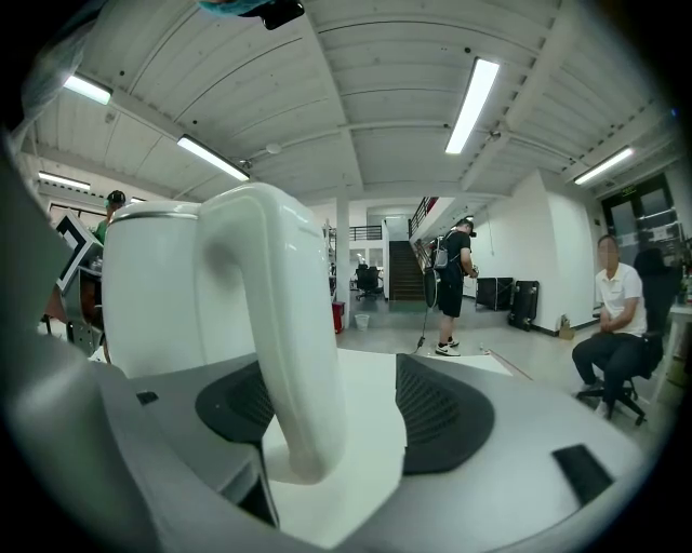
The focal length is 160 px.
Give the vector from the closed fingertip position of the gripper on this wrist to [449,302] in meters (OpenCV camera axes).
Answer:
(1.208, 0.245, 1.566)

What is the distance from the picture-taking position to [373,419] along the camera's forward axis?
0.20m

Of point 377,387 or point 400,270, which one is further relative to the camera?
point 400,270

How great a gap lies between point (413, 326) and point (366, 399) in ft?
9.54

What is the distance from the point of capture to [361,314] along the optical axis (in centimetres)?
298.1

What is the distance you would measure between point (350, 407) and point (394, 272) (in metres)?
4.66

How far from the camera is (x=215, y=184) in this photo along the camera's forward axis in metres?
2.45

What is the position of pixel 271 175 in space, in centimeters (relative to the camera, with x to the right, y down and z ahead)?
(-127.6, -179.7, 247.9)

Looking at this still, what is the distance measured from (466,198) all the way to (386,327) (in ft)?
10.16

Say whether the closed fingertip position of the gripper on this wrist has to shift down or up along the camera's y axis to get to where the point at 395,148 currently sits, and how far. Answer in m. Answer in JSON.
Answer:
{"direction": "up", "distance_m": 1.853}

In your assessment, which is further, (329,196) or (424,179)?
(329,196)

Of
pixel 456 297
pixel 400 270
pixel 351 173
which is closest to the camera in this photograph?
pixel 456 297

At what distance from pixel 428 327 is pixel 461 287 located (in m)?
1.38

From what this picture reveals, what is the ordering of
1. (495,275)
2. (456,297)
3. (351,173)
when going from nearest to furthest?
(456,297) → (351,173) → (495,275)

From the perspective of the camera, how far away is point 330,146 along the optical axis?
1902mm

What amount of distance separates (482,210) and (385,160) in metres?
3.06

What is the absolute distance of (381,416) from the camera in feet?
0.69

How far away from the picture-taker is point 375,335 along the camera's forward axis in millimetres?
2598

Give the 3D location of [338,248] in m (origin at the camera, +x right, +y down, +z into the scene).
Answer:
(-0.100, -0.532, 3.061)

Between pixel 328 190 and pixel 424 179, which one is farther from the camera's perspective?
pixel 328 190

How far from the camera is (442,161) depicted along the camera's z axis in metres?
2.00

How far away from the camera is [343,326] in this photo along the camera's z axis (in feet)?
9.53

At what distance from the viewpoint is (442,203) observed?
10.786ft

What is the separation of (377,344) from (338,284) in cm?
129.6

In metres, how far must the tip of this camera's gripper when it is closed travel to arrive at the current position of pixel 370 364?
0.32

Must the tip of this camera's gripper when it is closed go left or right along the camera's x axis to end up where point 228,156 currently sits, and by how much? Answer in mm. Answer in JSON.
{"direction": "left", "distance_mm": 1729}

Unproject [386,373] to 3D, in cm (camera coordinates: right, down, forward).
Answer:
(9.4, 21.5, 32.8)
